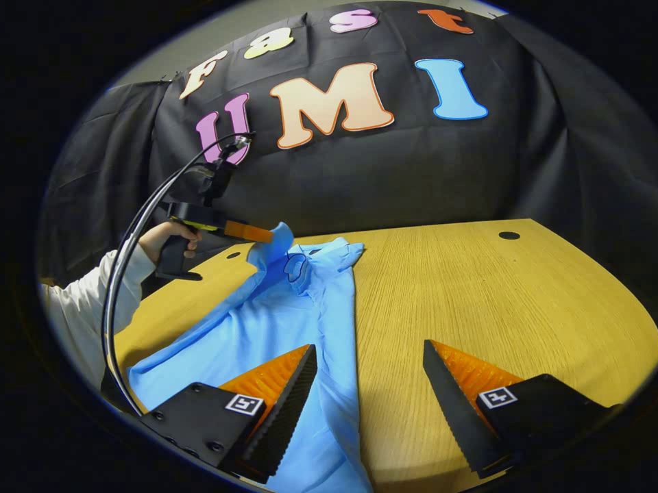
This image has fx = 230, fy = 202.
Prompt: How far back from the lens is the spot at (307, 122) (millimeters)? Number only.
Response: 577

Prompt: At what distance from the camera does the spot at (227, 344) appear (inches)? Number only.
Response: 11

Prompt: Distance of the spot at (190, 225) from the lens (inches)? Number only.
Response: 11

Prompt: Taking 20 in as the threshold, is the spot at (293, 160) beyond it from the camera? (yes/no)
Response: Yes

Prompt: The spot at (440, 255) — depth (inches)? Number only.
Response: 16

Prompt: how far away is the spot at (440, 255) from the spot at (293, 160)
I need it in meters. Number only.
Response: 0.53

